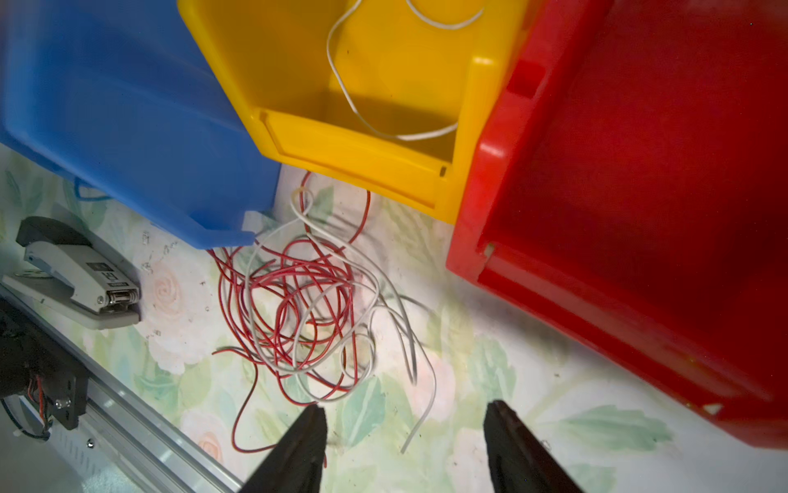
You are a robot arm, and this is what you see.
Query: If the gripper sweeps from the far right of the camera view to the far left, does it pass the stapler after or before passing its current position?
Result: after
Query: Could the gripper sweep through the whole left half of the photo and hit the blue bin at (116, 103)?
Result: yes
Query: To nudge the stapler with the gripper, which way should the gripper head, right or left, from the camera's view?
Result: left
